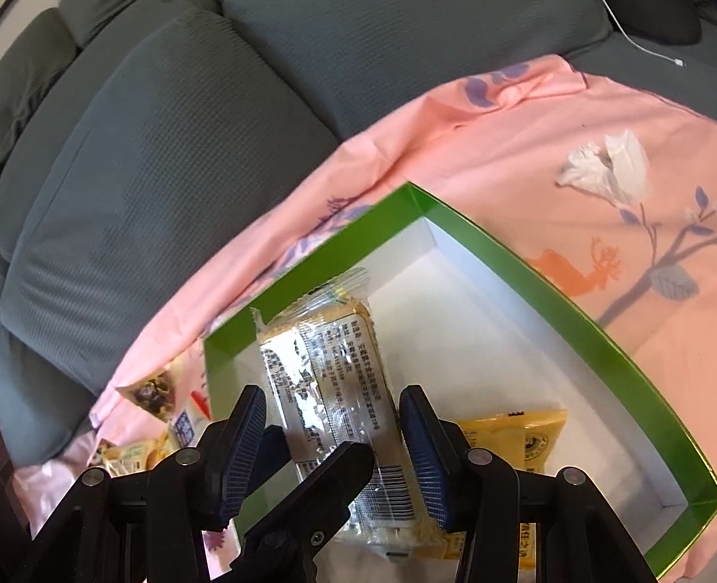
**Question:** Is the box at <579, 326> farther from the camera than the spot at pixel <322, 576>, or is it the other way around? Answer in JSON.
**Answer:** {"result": "spot at pixel <322, 576>"}

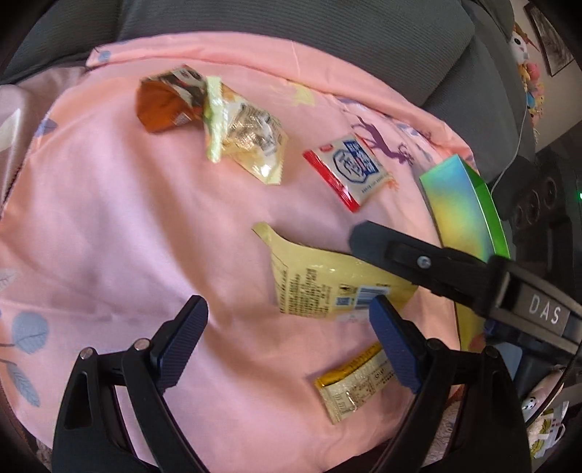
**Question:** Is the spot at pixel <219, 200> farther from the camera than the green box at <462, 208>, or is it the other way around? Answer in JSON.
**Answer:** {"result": "green box at <462, 208>"}

